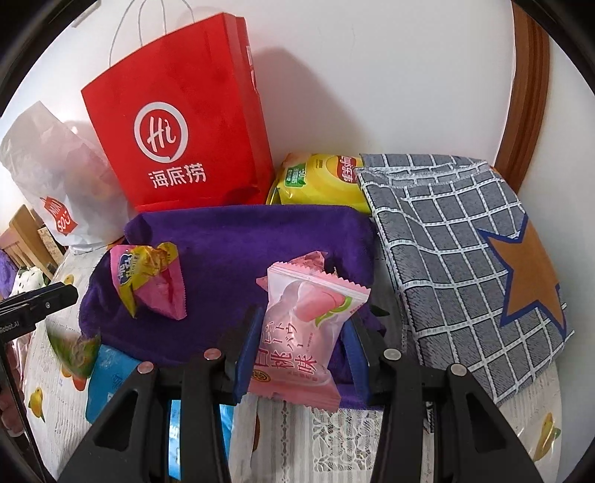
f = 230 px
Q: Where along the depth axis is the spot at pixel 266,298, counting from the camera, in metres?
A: 0.23
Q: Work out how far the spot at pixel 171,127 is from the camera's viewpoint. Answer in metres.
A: 0.20
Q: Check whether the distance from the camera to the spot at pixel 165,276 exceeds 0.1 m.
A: yes
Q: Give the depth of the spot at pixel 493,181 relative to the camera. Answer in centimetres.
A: 23
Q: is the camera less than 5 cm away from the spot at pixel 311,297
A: no
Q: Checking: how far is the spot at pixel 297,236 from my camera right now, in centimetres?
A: 28
